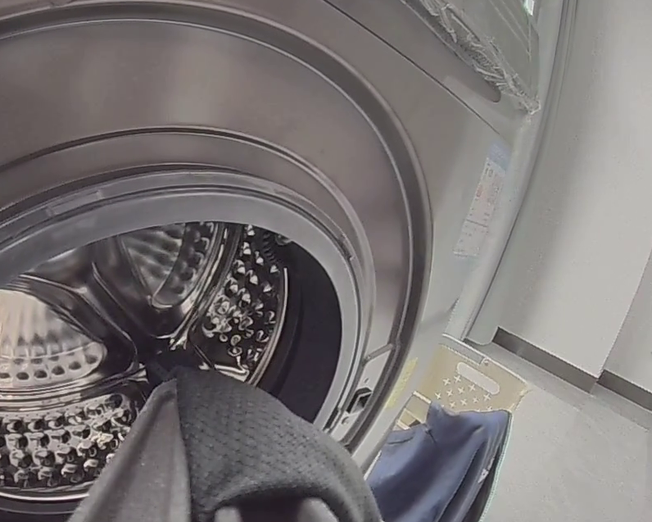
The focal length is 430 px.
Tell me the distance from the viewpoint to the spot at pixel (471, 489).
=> 71.1 cm
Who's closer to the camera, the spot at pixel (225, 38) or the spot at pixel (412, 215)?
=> the spot at pixel (225, 38)
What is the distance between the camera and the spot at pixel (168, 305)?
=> 58.4 cm
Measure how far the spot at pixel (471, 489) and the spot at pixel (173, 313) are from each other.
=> 57.3 cm
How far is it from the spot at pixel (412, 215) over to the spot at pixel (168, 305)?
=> 39.7 cm
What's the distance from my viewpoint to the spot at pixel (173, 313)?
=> 59.4 cm
